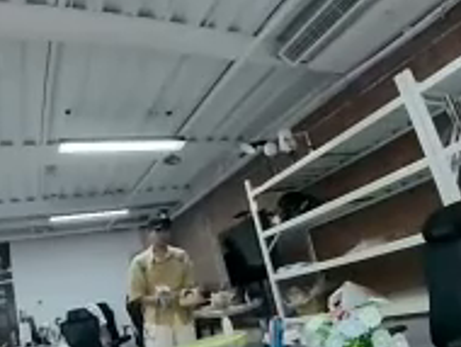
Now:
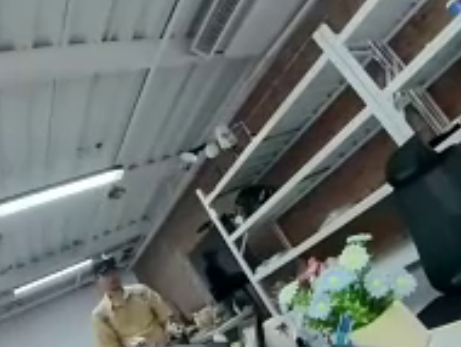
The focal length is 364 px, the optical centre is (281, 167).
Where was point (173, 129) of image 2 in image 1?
[239, 117]
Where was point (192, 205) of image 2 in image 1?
[236, 190]
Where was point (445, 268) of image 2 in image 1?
[448, 329]
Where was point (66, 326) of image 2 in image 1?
[85, 259]
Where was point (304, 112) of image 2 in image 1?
[366, 141]
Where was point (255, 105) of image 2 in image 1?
[322, 118]
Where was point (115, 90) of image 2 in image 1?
[198, 71]
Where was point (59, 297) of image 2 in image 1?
[87, 233]
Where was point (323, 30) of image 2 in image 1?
[406, 74]
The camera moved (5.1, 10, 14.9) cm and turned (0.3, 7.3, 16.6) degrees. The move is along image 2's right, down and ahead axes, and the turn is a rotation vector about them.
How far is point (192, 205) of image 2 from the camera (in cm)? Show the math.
In image 1: (236, 190)
Lens distortion: small
Corrected for the turn = (236, 190) rotated by (-0.3, -7.3, -16.6) degrees = (198, 211)
Disparity in x = 198 - 192 = 6 px, too small to triangulate
Estimated depth ≈ 454.9 cm
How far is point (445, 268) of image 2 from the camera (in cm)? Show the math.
In image 1: (448, 329)
Lens distortion: too large to triangulate
Estimated depth ≈ 152.1 cm
